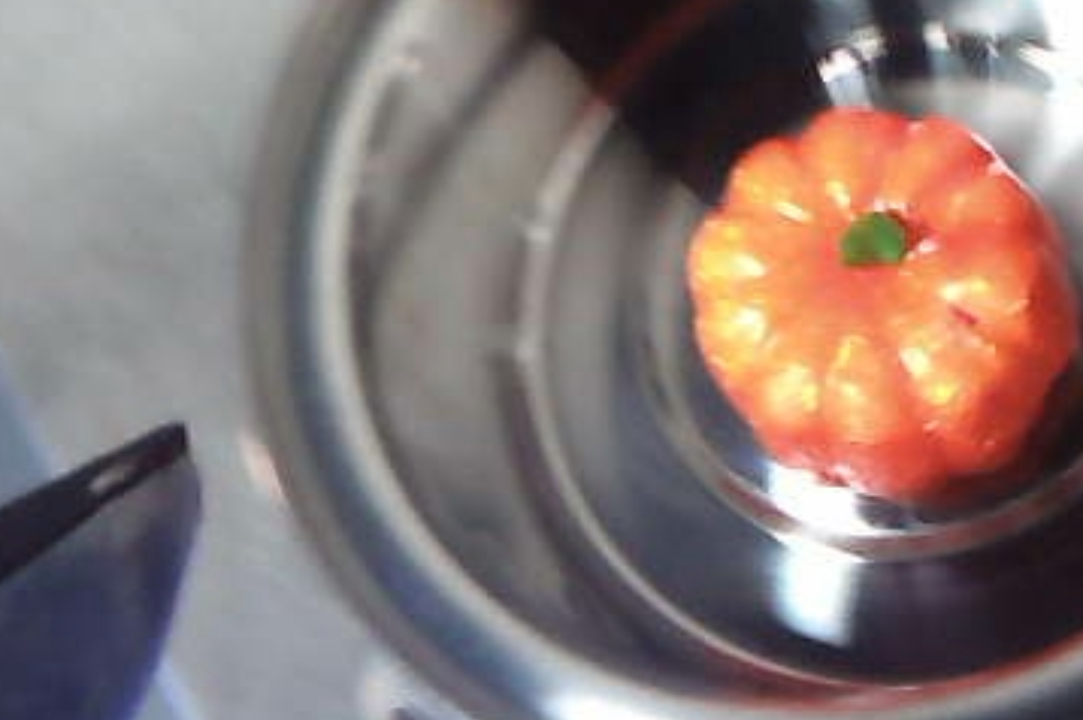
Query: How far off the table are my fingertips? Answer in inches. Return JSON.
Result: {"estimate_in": 8.8}
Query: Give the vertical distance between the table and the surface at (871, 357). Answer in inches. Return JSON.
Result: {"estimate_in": 4.1}
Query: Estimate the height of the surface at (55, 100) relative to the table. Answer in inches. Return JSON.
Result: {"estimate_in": 0.0}
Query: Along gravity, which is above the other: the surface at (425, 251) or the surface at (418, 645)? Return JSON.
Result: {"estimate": "surface at (418, 645)"}
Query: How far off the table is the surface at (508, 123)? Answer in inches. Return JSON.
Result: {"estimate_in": 3.9}
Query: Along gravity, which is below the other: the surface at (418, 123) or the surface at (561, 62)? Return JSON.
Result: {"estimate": "surface at (561, 62)"}
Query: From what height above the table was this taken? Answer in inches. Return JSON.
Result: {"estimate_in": 13.6}
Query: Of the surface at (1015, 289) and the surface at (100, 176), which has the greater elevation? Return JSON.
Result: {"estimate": "surface at (1015, 289)"}
